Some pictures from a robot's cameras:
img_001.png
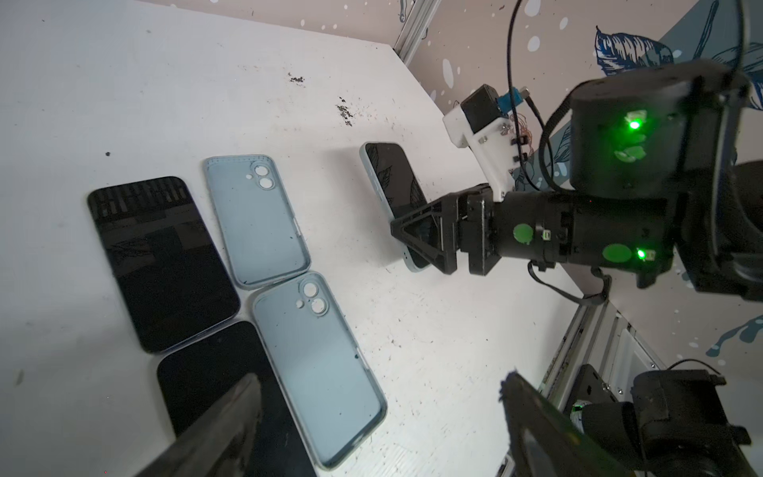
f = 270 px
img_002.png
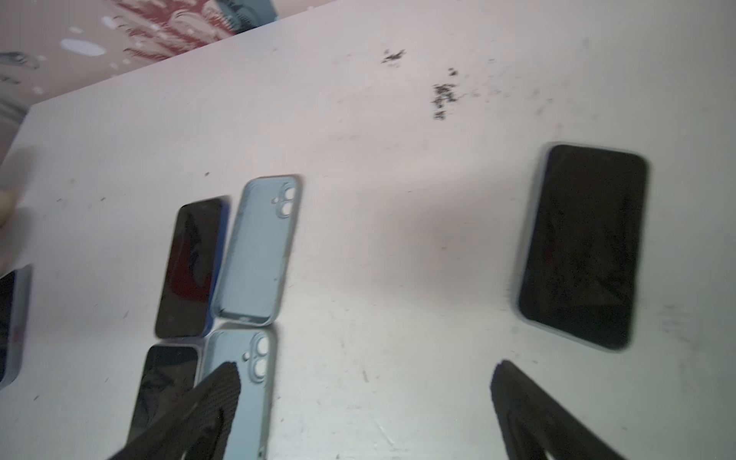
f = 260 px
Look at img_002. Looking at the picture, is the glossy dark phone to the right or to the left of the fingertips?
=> right
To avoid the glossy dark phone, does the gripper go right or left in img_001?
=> right
